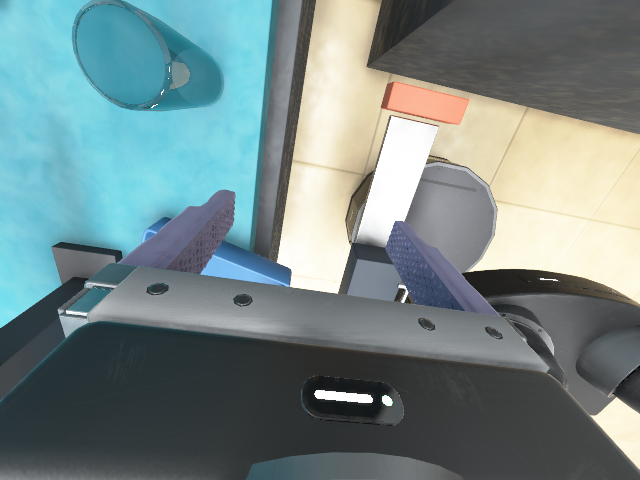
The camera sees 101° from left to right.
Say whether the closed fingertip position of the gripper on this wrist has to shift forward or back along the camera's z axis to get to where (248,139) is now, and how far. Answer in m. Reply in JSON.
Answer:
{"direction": "forward", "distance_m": 0.205}

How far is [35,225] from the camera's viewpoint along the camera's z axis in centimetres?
44.0

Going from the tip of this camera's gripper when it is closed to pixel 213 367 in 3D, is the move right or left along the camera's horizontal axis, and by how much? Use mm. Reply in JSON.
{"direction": "left", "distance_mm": 16}

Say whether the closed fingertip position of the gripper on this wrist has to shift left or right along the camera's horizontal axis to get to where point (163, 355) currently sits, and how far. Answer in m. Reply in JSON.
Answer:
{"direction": "left", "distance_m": 0.026}

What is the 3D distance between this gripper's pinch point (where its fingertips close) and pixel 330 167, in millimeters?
1043

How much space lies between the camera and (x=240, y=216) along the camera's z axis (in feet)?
1.46

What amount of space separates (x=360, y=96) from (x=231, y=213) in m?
1.07

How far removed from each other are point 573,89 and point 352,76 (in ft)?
2.24

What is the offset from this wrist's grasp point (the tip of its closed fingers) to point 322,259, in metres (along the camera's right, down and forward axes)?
(0.017, 0.116, 1.206)

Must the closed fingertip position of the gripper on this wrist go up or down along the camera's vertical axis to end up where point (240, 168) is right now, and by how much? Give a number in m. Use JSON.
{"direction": "up", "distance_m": 0.099}

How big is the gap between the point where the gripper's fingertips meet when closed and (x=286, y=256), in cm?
120.8

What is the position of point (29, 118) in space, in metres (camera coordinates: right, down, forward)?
(-0.409, -0.171, 0.369)

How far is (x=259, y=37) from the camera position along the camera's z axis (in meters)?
0.34

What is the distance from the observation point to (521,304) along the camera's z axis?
1.467 feet

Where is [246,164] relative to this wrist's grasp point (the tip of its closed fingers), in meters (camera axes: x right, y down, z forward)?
(-0.110, -0.104, 0.221)

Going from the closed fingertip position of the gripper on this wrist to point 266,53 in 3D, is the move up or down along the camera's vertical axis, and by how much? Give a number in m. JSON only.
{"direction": "up", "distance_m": 0.232}

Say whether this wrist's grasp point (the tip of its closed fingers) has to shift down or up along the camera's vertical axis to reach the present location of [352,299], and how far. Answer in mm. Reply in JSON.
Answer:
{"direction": "down", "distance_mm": 30}

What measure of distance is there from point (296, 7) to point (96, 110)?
322 mm

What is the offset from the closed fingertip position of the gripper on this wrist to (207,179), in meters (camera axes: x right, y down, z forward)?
(-0.174, -0.083, 0.229)

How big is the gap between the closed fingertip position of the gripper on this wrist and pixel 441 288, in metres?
0.10
